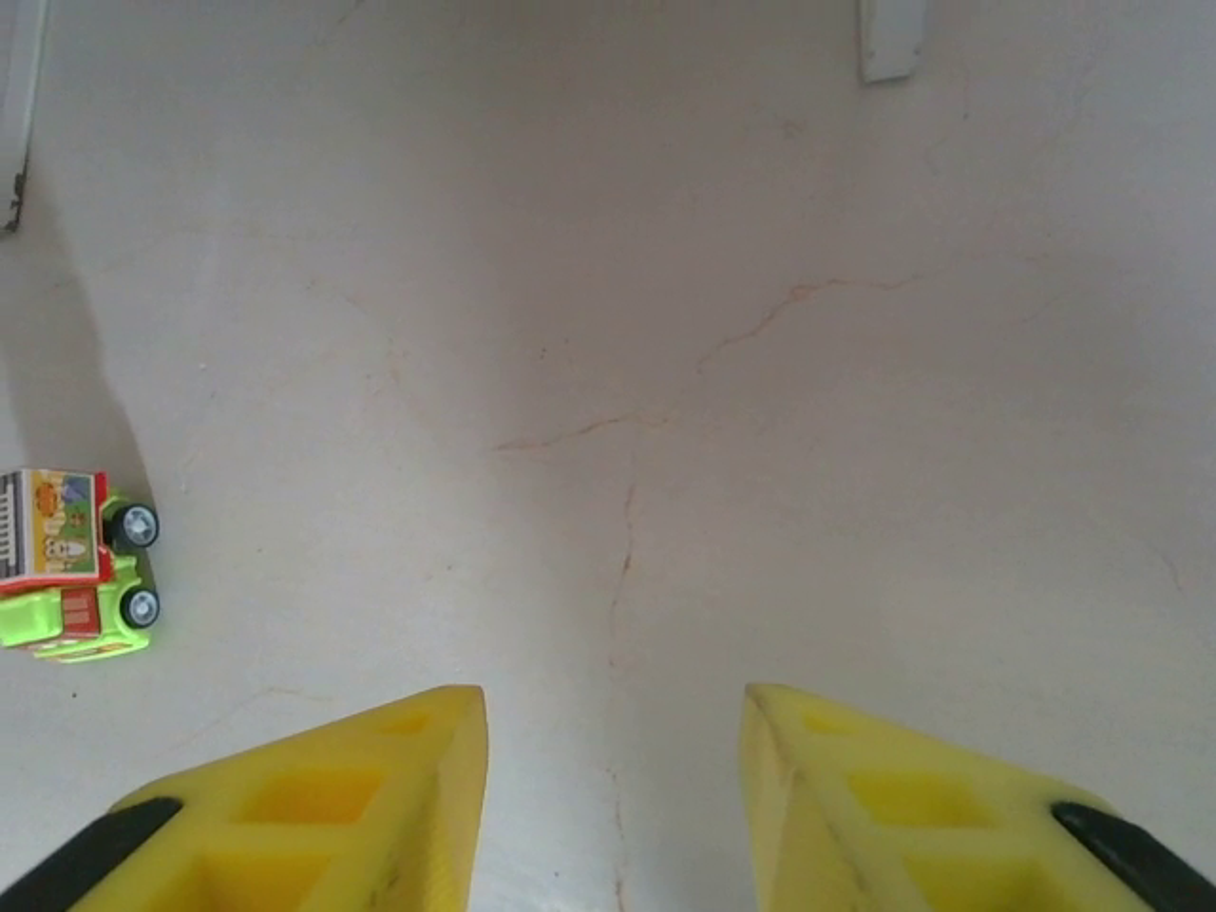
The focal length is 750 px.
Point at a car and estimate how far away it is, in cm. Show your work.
Position in the image: (78, 597)
Endpoints: (79, 474), (79, 660)
Apparent span = 660 - 474 = 186 px
Physical span ~ 5.1 cm
Depth = focal length * physical span / apparent span = 750 * 5.1 / 186 = 20.6 cm
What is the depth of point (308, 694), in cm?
19.4
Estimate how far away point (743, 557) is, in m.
0.170
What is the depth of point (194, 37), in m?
0.241
